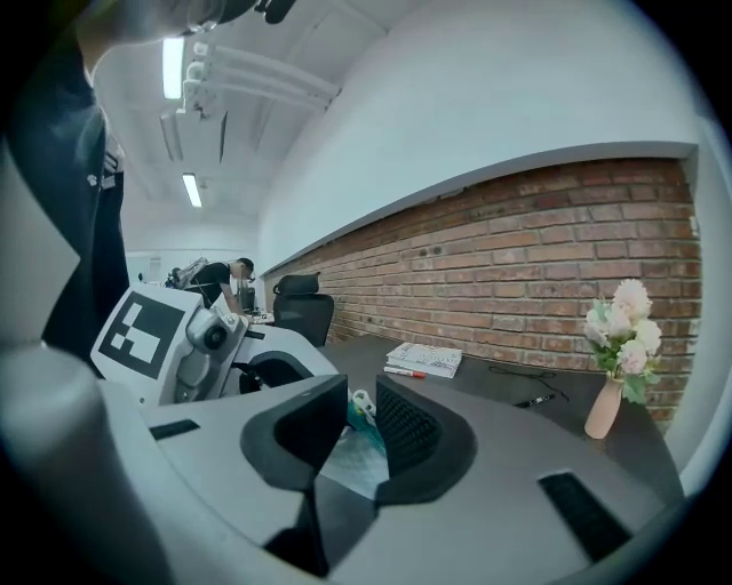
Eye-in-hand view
Which is nearer to the camera, would you say: the spot at 423,256 or the spot at 349,269? -> The spot at 423,256
I'm trying to tell which is farther from the camera, the spot at 273,232 or the spot at 454,275. -> The spot at 273,232
Say which is more distant from the camera: the spot at 255,199 or the spot at 424,142. -> The spot at 255,199
How far away does the spot at 278,171 sit from the point where this was shot? Answer in m. -> Around 2.44 m
If I drew a straight line from the spot at 424,142 to the spot at 454,275, how long would it be? Answer in m. -> Around 0.56 m
